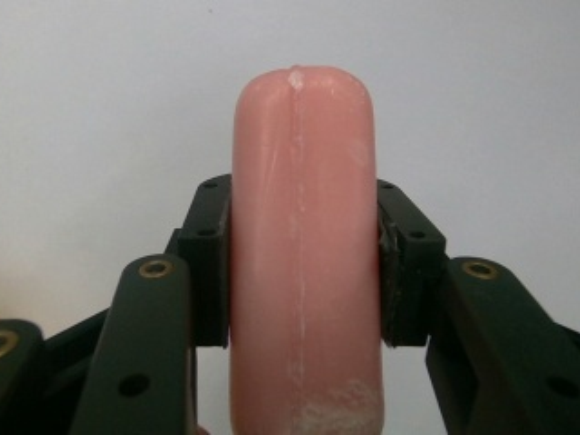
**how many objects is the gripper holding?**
it's holding one object.

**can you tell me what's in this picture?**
a black robot gripper is holding a smooth pink, sausage-shaped object with a seam down the middle, in front of a plain pale grey surface.

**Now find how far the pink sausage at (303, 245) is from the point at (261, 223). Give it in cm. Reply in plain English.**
The actual distance between the point at (261, 223) and the pink sausage at (303, 245) is close to 0.8 cm.

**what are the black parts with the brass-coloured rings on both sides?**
they're the fingers of a gripper.

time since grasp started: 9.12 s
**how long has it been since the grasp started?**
9.12 s

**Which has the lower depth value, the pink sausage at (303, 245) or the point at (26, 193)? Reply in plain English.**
When the pink sausage at (303, 245) and the point at (26, 193) are compared by distance to the camera, the closer is the pink sausage at (303, 245).

